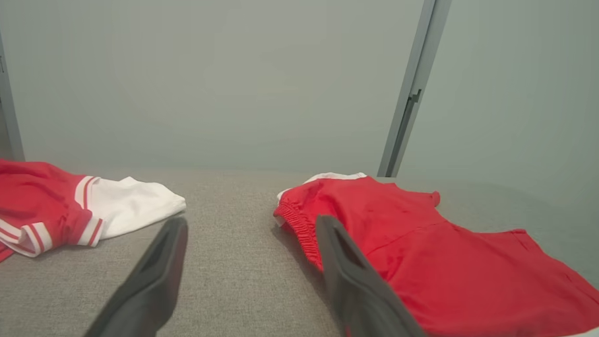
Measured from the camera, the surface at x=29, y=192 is 30.8 cm away.
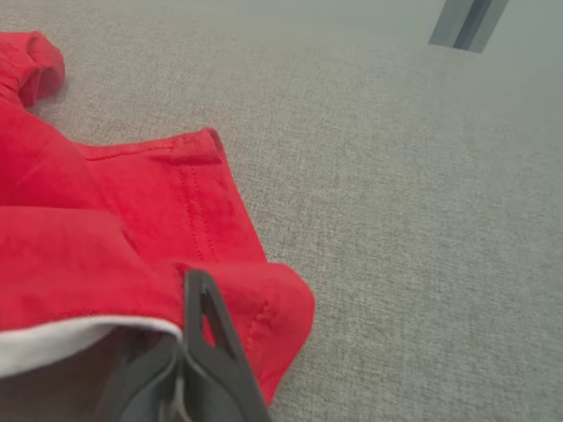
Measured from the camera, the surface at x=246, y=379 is 7.3 cm away.
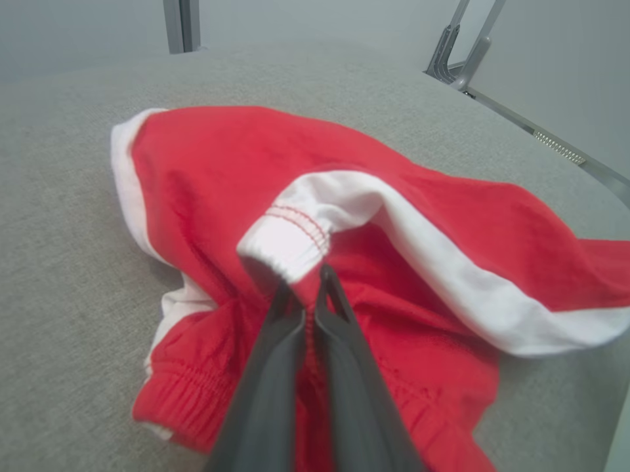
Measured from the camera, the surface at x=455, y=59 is 112.3 cm away.
